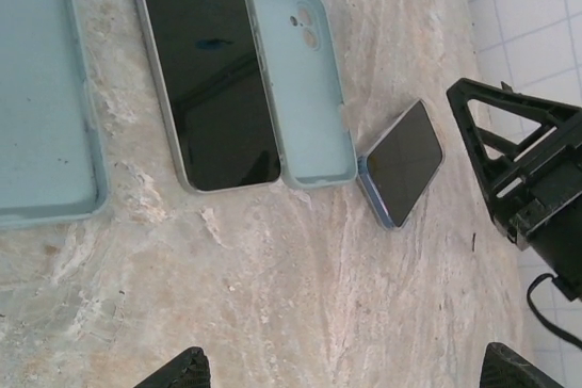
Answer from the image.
Would telling the robot to swing its gripper leftward in the camera frame send it away from it or toward it, with respect to the phone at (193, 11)?
=> Toward it.
Which side edge of the image is the phone close to, right or left?
=> Left.
